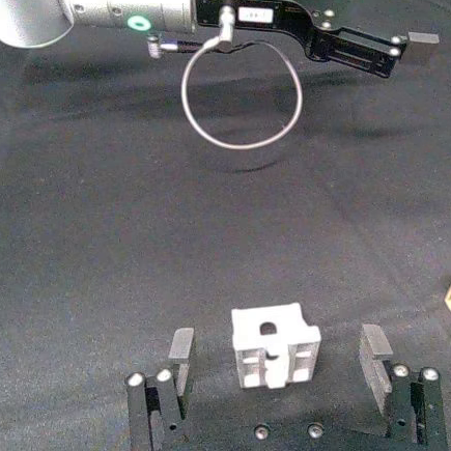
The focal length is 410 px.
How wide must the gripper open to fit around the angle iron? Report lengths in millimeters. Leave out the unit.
35

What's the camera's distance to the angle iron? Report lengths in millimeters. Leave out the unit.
163

